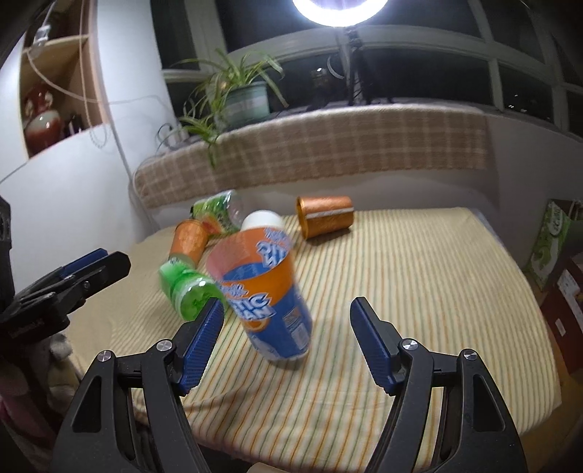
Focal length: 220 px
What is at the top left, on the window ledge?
It is a potted plant with long, trailing green leaves.

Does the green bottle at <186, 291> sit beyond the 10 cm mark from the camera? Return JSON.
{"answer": true}

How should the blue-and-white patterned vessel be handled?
Grip it gently around the body and keep it upright, as it may be breakable.

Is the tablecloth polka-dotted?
No, it's striped.

